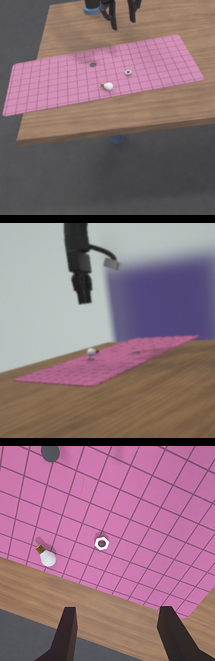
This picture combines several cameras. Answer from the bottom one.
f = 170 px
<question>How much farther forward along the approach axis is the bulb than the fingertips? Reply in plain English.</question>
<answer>Counting only the direction the gripper points, the bulb is ahead of the jaw tips by 14.5 centimeters.</answer>
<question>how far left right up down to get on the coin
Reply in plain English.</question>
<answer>The horizontal and vertical correction to target the coin is 7.4 centimeters left and 10.8 centimeters up.</answer>
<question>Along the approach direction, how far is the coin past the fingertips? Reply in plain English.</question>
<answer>The along-axis distance from the fingertips to the coin works out to 16.2 centimeters.</answer>
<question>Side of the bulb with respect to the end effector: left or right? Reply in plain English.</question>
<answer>The lateral correction needed for the bulb is to the left.</answer>
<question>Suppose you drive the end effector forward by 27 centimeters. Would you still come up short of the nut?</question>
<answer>nope</answer>
